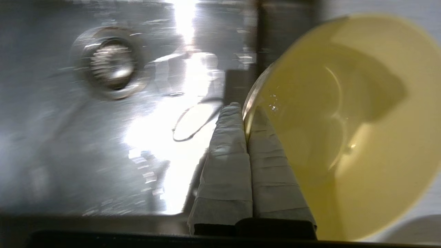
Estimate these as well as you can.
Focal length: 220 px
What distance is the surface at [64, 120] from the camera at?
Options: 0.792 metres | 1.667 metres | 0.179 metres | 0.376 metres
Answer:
0.376 metres
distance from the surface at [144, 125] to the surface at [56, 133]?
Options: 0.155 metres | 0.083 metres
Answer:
0.155 metres
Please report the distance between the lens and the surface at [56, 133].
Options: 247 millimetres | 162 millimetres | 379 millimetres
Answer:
379 millimetres
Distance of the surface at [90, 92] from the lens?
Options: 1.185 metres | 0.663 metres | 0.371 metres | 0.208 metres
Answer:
0.371 metres
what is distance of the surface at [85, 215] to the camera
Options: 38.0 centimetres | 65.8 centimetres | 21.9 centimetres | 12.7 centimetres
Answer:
38.0 centimetres
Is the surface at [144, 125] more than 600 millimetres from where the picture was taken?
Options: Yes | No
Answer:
No
